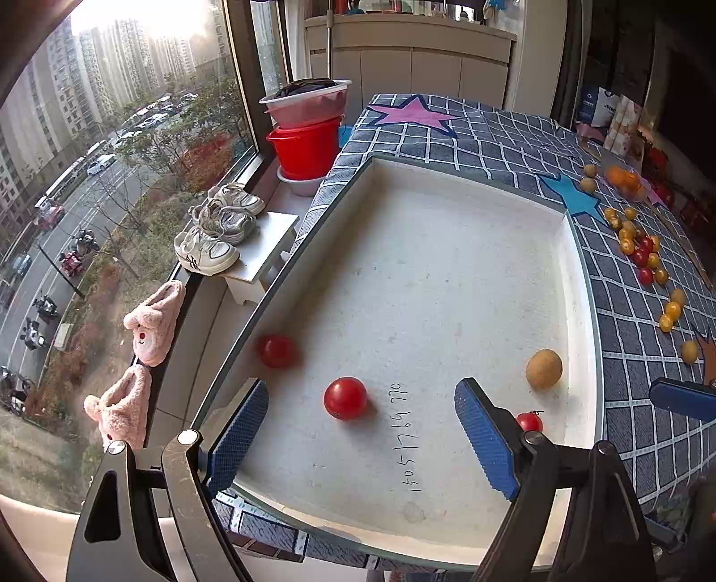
The distance from the camera to the surface at (286, 153) is 101.6 centimetres.
The distance from the camera to the surface at (398, 302) is 18.8 centimetres.
The distance from the camera to the red tomato at (345, 397) is 13.2 centimetres.
The distance from the camera to the surface at (286, 491) is 12.1 centimetres.
The distance from the camera to the surface at (278, 338) is 15.6 centimetres.
The distance from the camera to the surface at (372, 186) is 26.6 centimetres.
Depth comparison of the surface at (450, 331) and the surface at (236, 418): the farther is the surface at (450, 331).
